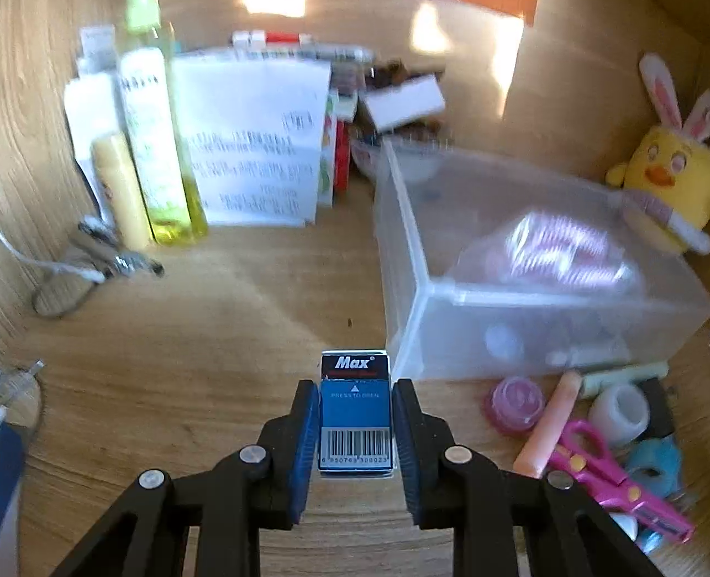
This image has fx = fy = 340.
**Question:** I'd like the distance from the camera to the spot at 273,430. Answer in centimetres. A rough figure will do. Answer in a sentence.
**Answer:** In camera coordinates, the spot at 273,430 has a depth of 9 cm.

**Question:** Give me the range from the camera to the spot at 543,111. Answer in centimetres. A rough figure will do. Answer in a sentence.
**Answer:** The spot at 543,111 appears at a camera distance of 34 cm.

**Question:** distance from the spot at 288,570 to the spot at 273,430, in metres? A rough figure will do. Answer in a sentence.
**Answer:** distance from the spot at 288,570 to the spot at 273,430 is roughly 0.08 m

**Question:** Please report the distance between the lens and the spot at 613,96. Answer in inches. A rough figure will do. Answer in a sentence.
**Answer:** The spot at 613,96 sits 12 in from the camera.

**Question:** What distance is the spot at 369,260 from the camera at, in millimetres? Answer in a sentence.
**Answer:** The z-distance from the camera to the spot at 369,260 is 253 mm.

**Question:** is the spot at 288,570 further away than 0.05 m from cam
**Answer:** Yes

